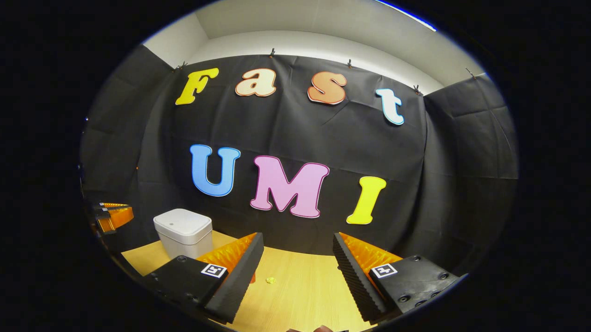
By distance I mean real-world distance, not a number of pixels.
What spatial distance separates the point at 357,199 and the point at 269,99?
0.724 metres

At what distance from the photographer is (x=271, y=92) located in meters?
0.694

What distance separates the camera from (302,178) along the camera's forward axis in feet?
2.214

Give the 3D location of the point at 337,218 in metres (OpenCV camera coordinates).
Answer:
(0.214, 0.298, 0.688)

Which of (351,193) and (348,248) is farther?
(351,193)

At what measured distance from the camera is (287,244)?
0.716 m

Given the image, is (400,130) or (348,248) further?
(400,130)

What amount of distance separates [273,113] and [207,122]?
0.377 m

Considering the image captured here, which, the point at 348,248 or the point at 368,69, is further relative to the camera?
the point at 368,69

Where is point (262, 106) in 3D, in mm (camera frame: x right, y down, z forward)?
(-168, -346, 688)

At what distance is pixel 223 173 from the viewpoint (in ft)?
2.290

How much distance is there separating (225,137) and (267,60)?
2.050 ft

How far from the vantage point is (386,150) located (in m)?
0.661

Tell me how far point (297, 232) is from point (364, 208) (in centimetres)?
37.6

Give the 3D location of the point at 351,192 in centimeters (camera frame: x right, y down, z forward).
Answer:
(27.3, 14.5, 67.6)

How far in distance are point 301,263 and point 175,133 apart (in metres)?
1.062

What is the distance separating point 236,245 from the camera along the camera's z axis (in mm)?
105

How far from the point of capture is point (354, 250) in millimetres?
94

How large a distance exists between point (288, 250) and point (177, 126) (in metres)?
1.027

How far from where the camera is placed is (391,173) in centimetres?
66.2

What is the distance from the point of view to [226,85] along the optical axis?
0.688m
